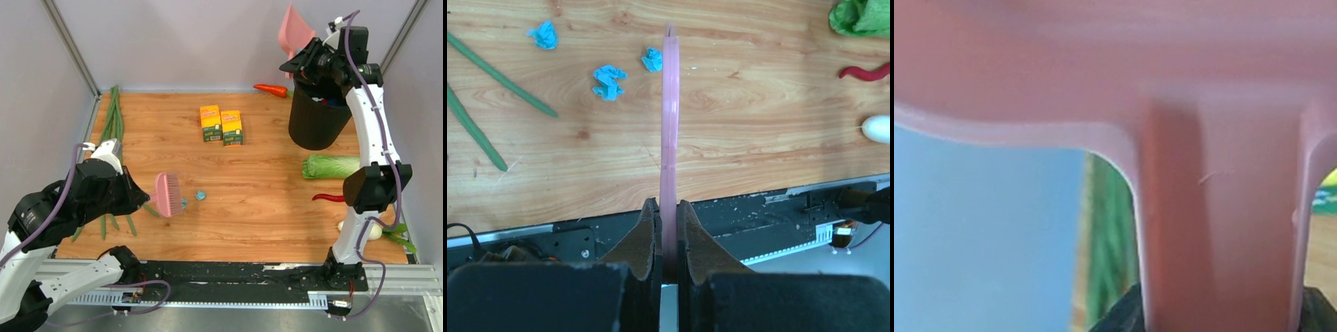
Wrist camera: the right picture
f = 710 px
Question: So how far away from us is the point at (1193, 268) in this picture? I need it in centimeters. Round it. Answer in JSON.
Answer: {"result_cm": 11}

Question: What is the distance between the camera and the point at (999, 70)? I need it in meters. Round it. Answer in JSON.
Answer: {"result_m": 0.11}

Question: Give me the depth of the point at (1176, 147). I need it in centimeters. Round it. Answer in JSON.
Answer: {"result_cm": 10}

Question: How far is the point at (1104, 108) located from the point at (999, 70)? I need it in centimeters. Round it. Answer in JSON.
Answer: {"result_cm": 2}

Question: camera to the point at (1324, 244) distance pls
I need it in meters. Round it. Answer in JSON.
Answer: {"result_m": 0.56}

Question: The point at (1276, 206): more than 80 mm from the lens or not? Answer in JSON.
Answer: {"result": true}

